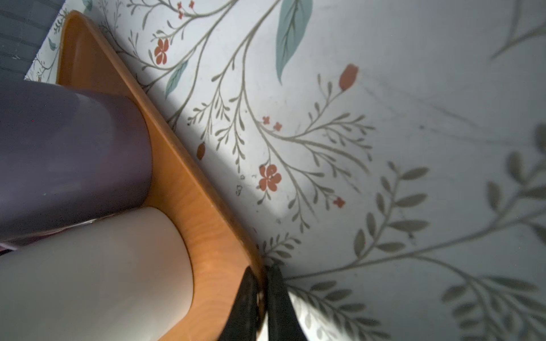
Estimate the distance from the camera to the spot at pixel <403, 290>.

around 6.8 cm

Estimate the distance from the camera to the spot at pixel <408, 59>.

around 6.1 cm

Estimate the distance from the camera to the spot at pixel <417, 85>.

around 6.1 cm

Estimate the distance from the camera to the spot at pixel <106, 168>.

around 10.8 cm

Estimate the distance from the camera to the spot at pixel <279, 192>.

around 9.1 cm

